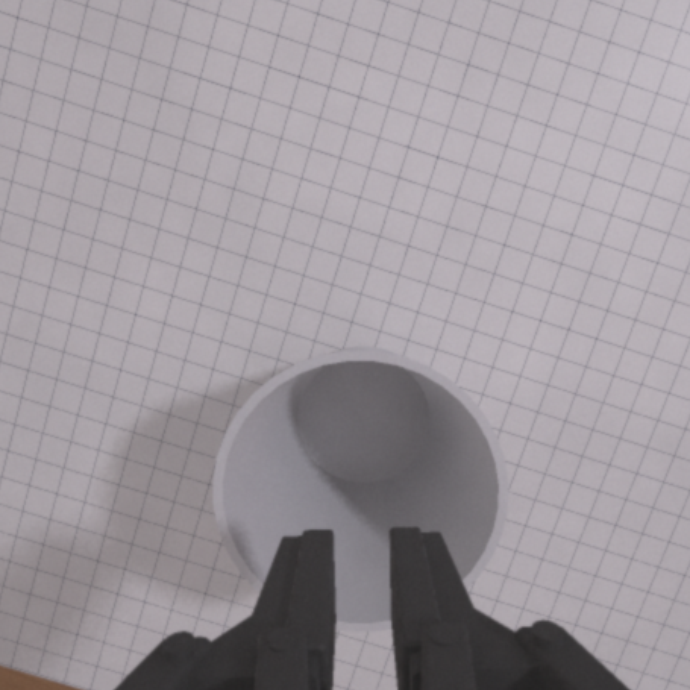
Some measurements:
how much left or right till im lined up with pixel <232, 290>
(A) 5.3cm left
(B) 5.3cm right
A
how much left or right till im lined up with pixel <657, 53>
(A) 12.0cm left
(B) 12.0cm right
B
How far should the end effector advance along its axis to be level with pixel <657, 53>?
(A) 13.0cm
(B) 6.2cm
A
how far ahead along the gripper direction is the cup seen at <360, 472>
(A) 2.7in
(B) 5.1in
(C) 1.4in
B
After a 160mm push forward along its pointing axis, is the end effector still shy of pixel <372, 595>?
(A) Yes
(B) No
B
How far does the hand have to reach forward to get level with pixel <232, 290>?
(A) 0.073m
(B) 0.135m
B
